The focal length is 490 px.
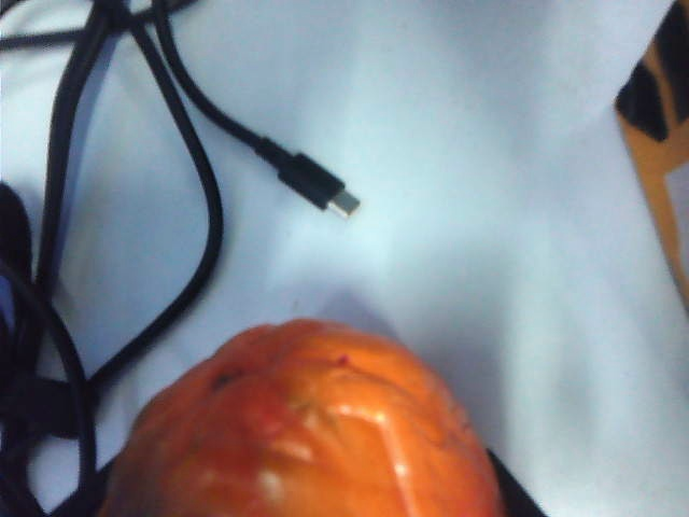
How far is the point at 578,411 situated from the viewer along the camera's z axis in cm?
12.6

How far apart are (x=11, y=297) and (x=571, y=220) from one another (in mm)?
157

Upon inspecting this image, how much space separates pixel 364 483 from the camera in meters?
0.07

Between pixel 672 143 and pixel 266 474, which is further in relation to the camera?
pixel 672 143

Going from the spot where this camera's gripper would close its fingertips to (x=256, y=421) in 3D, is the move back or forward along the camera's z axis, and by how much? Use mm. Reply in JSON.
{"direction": "back", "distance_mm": 22}

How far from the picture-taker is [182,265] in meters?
0.14

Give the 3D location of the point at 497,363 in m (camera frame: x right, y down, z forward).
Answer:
(0.038, 0.028, 0.130)

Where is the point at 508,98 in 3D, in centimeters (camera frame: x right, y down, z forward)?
(4.4, -4.6, 13.9)

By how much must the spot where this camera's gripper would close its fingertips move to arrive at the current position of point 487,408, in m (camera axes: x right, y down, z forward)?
(0.044, 0.001, 0.034)

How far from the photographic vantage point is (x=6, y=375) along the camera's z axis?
0.13m

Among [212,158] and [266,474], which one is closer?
[266,474]

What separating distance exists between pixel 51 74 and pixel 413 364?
0.15 meters

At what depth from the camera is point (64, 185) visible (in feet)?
0.48

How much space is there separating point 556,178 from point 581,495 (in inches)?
3.24

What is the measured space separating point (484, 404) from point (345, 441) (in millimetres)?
66

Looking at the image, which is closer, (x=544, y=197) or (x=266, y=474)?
(x=266, y=474)

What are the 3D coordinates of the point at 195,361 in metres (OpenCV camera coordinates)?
(-0.046, 0.029, 0.141)

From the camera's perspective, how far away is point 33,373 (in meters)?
0.14

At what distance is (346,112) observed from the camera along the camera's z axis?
0.14m

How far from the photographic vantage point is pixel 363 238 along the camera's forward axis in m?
0.14

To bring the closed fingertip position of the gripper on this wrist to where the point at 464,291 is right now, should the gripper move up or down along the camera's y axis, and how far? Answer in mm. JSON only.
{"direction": "up", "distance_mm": 29}

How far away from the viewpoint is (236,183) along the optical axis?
0.15 metres

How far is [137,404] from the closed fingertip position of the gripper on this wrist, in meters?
0.07

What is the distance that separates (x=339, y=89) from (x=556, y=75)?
0.201 feet
